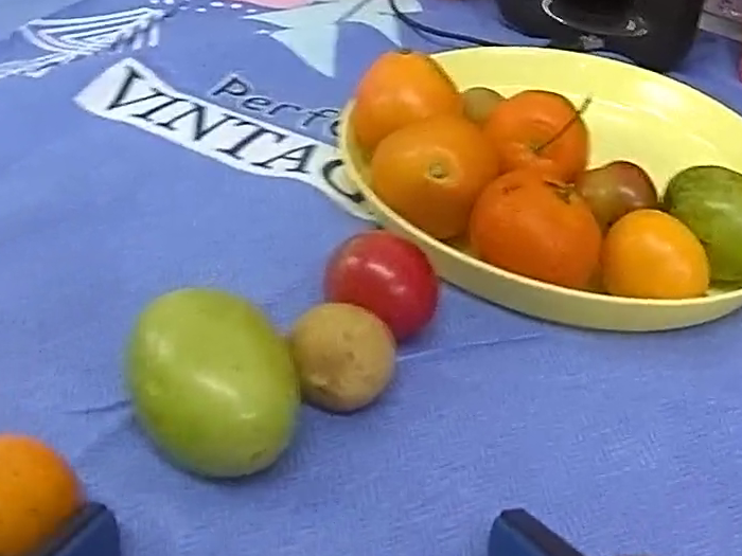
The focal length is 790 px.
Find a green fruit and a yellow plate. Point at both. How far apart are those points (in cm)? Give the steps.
Green fruit: pixel (212, 375), depth ~ 15.3 cm
Yellow plate: pixel (641, 118), depth ~ 30.8 cm
Offset across the image ~ 19.1 cm
Depth offset = 30.8 - 15.3 = 15.5 cm
Straight-line distance = sqrt(offset across the image**2 + depth offset**2) = sqrt(19.1**2 + 15.5**2) = 24.6 cm
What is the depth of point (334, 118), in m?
0.307
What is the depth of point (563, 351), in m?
0.202
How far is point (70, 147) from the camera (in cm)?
28.1
